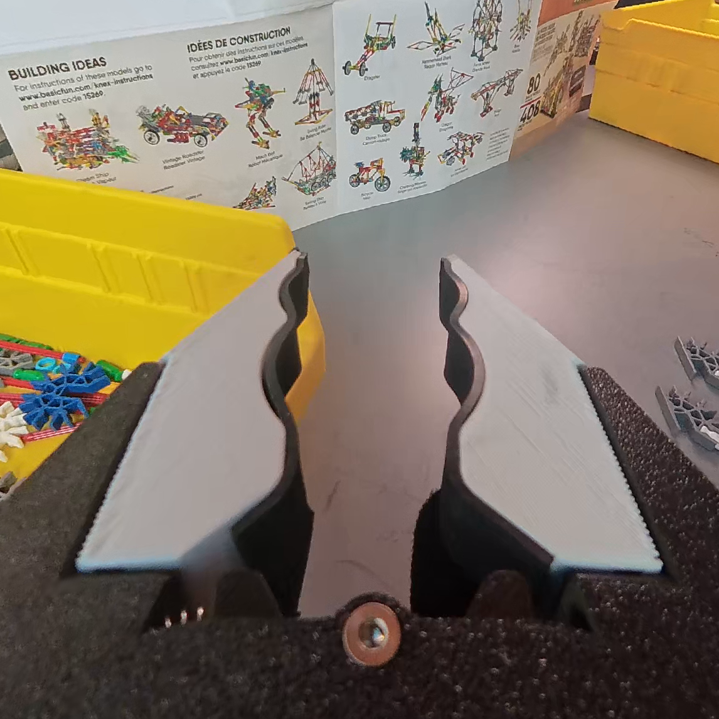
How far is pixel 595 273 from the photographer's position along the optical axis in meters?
0.332

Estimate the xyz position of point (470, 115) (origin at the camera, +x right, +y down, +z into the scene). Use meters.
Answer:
(0.089, -0.197, 0.387)

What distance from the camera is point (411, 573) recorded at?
0.200m

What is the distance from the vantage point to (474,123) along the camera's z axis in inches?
15.58

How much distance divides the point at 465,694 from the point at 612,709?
0.044ft

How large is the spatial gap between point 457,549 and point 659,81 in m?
0.541

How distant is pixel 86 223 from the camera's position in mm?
219

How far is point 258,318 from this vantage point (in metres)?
0.108

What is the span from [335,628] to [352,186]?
35.8 centimetres

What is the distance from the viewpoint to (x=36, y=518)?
72 mm

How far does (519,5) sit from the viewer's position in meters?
0.351

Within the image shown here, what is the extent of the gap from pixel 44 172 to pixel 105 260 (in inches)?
2.42

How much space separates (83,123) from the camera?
0.239 m

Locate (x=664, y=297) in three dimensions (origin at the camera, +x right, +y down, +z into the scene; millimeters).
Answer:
(194, -40, 311)

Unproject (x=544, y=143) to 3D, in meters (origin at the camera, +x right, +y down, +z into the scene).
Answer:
(0.186, -0.218, 0.483)

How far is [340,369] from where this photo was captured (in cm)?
27.5
